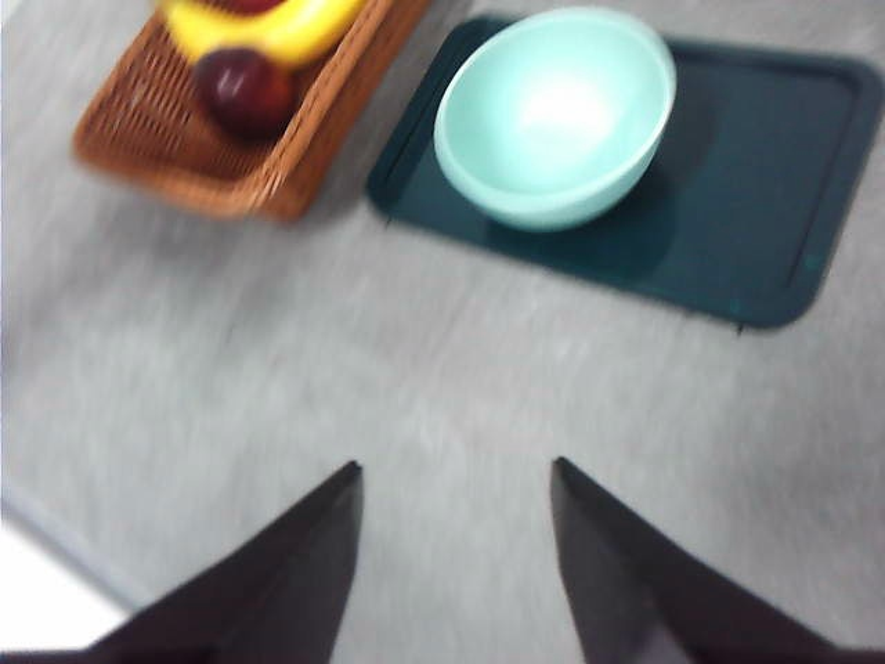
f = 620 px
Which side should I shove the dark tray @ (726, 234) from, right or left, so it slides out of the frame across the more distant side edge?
right
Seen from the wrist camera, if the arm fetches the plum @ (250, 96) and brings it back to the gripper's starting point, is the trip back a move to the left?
no
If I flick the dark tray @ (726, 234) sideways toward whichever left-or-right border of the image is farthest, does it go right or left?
left
